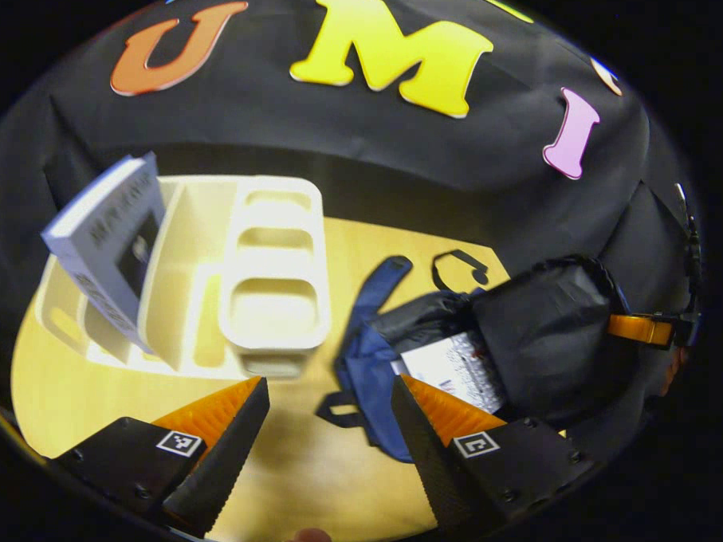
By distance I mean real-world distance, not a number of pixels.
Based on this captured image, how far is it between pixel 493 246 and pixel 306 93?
65.2 cm

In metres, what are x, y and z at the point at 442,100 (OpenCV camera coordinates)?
(0.162, -0.365, 0.354)

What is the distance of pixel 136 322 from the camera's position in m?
0.189

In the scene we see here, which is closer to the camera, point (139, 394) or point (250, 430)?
point (250, 430)

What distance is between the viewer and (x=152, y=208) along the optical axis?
219mm

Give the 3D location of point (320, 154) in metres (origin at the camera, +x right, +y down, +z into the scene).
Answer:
(-0.072, -0.255, 0.432)

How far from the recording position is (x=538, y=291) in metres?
0.256

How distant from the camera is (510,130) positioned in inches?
15.39

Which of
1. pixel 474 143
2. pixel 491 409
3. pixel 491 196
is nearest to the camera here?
pixel 491 409

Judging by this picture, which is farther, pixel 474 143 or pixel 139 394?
pixel 474 143

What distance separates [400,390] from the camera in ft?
0.420

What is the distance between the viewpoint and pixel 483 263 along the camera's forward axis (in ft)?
2.031

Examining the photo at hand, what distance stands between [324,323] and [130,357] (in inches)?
11.86

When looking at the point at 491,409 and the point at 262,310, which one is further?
the point at 491,409

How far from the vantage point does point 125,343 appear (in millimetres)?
223

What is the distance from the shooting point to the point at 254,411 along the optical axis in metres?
0.104

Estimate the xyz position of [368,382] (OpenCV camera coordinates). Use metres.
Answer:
(0.012, 0.165, 0.300)

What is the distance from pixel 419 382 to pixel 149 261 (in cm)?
32.0

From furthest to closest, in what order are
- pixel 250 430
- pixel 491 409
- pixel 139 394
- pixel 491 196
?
pixel 491 196 → pixel 491 409 → pixel 139 394 → pixel 250 430

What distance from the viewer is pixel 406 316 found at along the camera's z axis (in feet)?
1.179

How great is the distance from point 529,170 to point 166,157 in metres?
0.811

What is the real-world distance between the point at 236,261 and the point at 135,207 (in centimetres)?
14.3

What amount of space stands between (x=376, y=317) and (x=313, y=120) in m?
0.401
